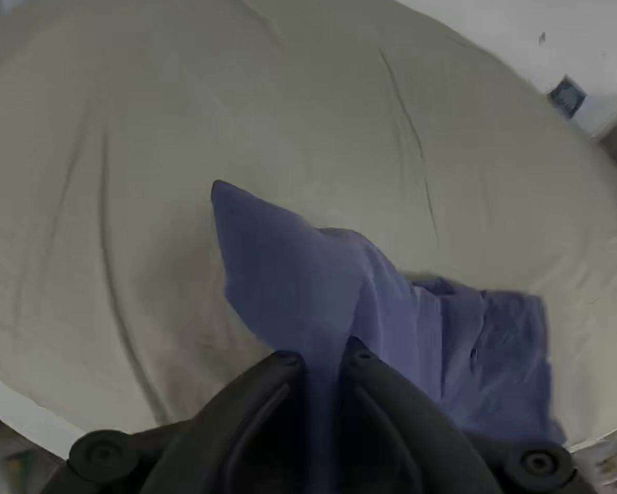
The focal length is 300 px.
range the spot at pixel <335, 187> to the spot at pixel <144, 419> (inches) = 10.8
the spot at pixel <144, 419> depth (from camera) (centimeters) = 18.2
